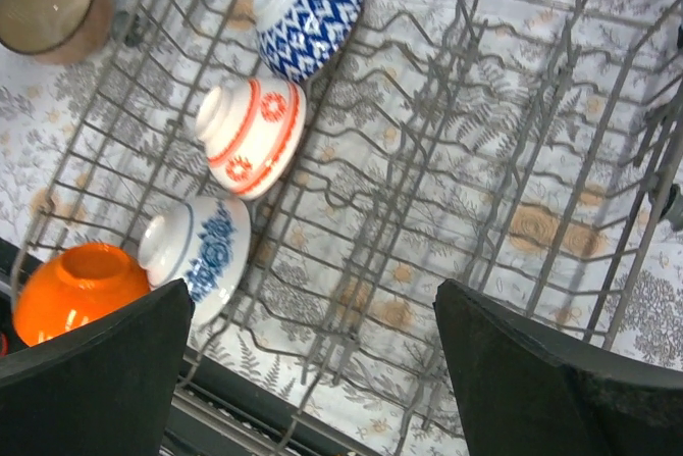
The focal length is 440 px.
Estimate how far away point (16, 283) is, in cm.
37.9
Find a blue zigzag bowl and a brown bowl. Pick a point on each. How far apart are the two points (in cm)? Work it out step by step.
Blue zigzag bowl: at (305, 13), depth ≈ 35.1 cm
Brown bowl: at (50, 20), depth ≈ 48.4 cm
Difference across the image ≈ 29.2 cm
Depth difference = 48.4 - 35.1 = 13.3 cm
Distance = sqrt(difference across the image^2 + depth difference^2) = sqrt(29.2^2 + 13.3^2) = 32.1 cm
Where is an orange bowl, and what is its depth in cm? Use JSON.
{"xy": [92, 281], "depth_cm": 34.6}
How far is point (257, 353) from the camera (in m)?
0.42
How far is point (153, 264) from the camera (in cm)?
34.9
